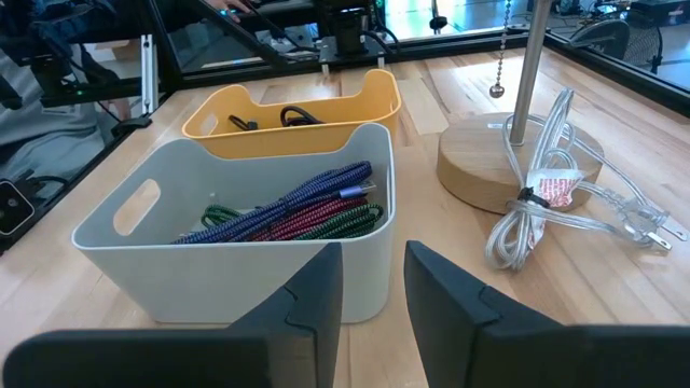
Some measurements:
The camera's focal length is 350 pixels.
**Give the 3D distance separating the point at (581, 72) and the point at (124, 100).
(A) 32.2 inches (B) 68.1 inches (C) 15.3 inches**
A

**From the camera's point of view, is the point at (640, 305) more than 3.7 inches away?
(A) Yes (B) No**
A

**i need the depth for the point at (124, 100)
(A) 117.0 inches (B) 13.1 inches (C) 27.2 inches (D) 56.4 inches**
C

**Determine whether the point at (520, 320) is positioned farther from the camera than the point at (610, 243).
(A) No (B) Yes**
A

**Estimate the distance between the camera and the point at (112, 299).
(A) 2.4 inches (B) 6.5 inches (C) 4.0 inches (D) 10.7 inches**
D

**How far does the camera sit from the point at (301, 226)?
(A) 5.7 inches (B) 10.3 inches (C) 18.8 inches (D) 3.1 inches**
B

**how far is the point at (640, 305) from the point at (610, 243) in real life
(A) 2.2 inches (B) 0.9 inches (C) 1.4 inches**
A

